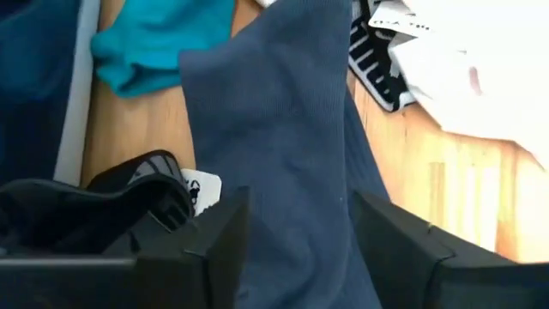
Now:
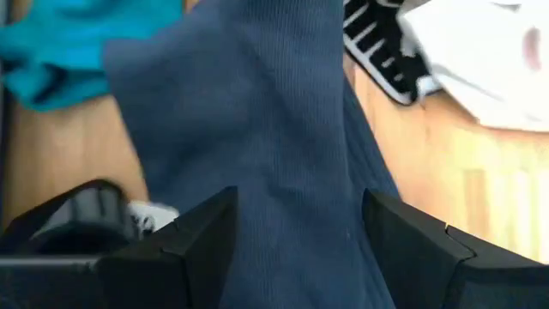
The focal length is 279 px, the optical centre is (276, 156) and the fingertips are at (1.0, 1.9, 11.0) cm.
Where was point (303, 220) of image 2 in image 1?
[309, 190]
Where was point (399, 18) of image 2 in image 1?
[389, 50]
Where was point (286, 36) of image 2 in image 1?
[308, 55]
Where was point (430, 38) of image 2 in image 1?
[411, 65]
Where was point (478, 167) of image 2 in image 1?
[440, 162]
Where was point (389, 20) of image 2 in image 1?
[383, 49]
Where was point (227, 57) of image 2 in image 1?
[264, 68]
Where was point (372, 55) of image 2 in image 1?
[368, 73]
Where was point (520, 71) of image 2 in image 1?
[468, 95]
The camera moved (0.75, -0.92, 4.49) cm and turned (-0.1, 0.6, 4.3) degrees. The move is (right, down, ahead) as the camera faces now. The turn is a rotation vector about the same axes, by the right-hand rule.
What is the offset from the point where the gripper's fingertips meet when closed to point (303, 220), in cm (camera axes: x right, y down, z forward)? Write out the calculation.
In image 1: (309, 190)
Lens distortion: small
Without the rotation = (309, 190) rotated by (0.1, -0.6, -4.3) degrees = (308, 187)
Shift in y = 187 - 220 = -33 px
Pixels from centre = 187 - 156 = 31 px
Depth = (focal length * move down - pixels from centre * move ahead) / shift = (279 * (-0.92) - 31 * 4.49) / (-33) = (-256.68 - 139.19) / (-33) = -395.87 / (-33) = 12.0 cm
Right of the camera = (x - centre x) * depth / focal length = (303 - 276) * 12.0 / 279 = 1.2 cm
Down from the camera = (y - centre y) * depth / focal length = (220 - 156) * 12.0 / 279 = 2.8 cm
Offset = (right, down, depth) - fingertips = (1.2, 2.8, 12.0) - (1.0, 1.9, 11.0) = (0.2, 0.9, 1.0) cm
If I closed now, would that point be between the fingertips? maybe
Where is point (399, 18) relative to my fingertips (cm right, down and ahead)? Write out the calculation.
In image 1: (389, 50)
Lens distortion: small
Without the rotation = (389, 50) rotated by (0.1, -0.6, -4.3) degrees = (377, 42)
Shift in y = 42 - 18 = 24 px
Pixels from centre = 42 - 156 = -114 px
Depth = (focal length * move down - pixels from centre * move ahead) / shift = (279 * (-0.92) - (-114) * 4.49) / 24 = (-256.68 - (-511.86)) / 24 = 255.18 / 24 = 10.6 cm
Right of the camera = (x - centre x) * depth / focal length = (399 - 276) * 10.6 / 279 = 4.7 cm
Down from the camera = (y - centre y) * depth / focal length = (18 - 156) * 10.6 / 279 = -5.2 cm
Offset = (right, down, depth) - fingertips = (4.7, -5.2, 10.6) - (1.0, 1.9, 11.0) = (3.7, -7.1, -0.4) cm
If I closed now, would that point be between the fingertips? no
